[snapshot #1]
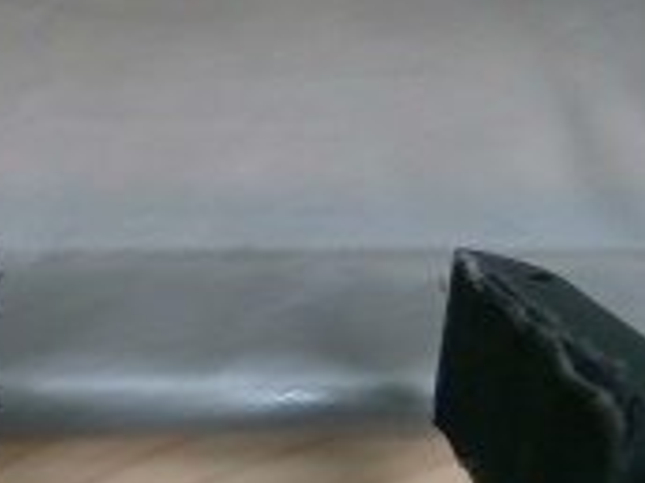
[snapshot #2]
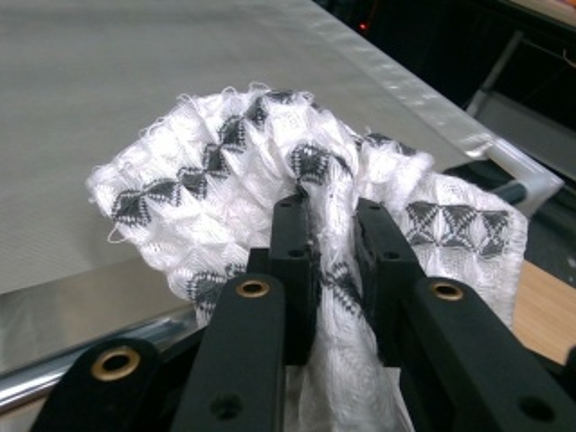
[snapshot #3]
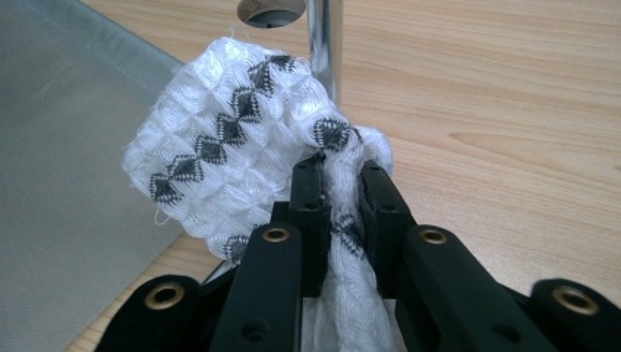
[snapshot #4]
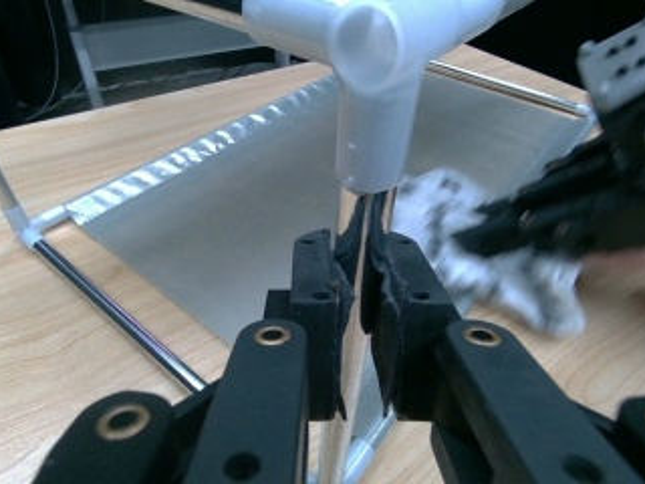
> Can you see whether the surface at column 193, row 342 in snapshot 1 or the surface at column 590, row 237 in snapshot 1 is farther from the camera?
the surface at column 590, row 237 in snapshot 1
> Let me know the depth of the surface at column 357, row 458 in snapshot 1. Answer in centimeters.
11.7 centimetres
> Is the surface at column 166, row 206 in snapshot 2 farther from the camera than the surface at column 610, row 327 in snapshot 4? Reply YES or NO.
NO
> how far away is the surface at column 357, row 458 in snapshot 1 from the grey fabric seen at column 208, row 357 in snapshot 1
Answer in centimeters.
2.5 centimetres
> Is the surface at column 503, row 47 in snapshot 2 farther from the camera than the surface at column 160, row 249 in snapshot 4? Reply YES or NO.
YES
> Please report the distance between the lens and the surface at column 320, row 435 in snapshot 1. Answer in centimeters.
11.8 centimetres
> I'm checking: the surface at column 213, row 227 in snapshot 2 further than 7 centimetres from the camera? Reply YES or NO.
YES
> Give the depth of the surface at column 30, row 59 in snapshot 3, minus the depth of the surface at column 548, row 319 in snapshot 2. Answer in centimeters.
-17.0 centimetres
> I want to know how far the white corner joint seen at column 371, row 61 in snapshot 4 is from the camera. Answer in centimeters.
6.9 centimetres
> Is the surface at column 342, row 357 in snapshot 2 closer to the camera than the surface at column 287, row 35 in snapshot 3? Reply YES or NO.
YES
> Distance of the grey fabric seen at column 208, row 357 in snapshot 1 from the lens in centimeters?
12.0 centimetres
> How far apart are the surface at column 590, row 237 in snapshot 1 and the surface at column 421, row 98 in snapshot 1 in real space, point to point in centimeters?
3.6 centimetres
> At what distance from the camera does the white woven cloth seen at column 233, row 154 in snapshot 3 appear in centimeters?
11.2 centimetres
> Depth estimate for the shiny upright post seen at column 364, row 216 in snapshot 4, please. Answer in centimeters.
8.9 centimetres
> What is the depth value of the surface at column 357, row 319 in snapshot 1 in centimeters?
12.8 centimetres
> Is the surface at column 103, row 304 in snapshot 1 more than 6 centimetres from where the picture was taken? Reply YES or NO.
YES
